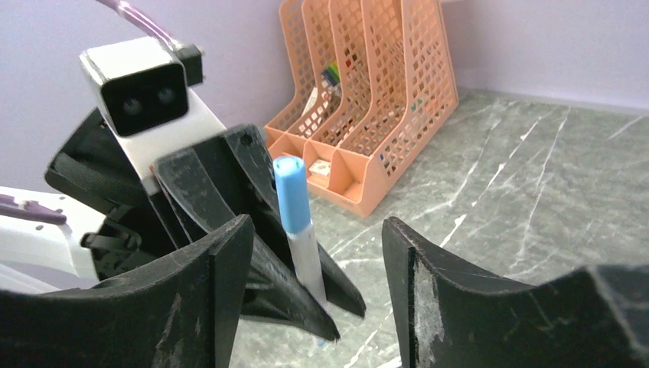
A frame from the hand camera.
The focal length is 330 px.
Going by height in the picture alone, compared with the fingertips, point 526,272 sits lower.
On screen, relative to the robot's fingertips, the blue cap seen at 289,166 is higher.
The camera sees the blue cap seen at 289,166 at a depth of 5 inches.
